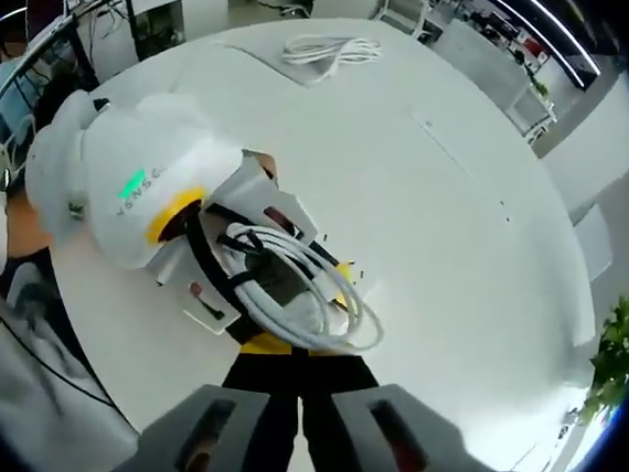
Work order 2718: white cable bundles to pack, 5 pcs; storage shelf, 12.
<question>Which is the closer of the two, the wide white desk at 434,222 or the surface at 473,81? Reply in plain English.</question>
<answer>The wide white desk at 434,222 is the nearer one.</answer>
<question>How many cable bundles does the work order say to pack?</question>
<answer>The work order says to pack 5 pcs.</answer>
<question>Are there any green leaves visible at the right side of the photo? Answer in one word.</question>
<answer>Yes</answer>
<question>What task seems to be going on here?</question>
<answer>Two grippers seem to be handling a bundle of white cable, perhaps passing it from one to the other.</answer>
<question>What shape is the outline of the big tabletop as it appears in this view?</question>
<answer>It appears rounded, with a curved outer edge.</answer>
